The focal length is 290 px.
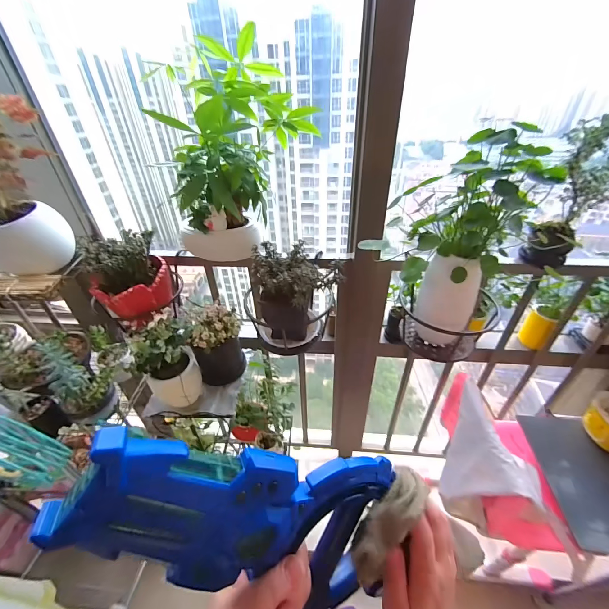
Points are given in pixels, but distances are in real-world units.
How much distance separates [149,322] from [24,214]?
36.3 centimetres

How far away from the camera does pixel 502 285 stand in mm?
845

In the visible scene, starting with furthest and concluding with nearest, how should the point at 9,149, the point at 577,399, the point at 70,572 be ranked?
1. the point at 70,572
2. the point at 577,399
3. the point at 9,149

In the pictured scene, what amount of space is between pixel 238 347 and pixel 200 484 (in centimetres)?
66.0

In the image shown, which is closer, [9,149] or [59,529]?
[59,529]

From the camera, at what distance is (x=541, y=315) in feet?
3.009

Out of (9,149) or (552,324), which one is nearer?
(9,149)

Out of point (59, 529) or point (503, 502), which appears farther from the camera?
point (503, 502)

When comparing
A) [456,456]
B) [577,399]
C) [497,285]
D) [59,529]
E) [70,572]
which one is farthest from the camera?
[70,572]

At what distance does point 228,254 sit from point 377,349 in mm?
556

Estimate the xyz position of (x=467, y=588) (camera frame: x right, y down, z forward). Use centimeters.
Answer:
(62.1, 108.4, 111.6)

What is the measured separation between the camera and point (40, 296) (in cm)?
65.5

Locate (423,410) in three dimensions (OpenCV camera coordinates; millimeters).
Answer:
(521, 465, 1283)

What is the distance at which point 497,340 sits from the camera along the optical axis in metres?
0.923

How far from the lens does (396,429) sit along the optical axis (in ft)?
4.413

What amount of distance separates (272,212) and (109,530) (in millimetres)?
681

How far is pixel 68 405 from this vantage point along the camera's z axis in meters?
0.776

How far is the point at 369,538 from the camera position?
0.826 ft

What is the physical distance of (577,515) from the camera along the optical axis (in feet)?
4.791

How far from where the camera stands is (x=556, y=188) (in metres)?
0.668

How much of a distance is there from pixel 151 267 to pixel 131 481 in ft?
2.299

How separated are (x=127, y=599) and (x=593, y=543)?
81.06 inches

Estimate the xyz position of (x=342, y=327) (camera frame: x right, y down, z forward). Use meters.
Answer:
(0.119, 0.072, 0.913)
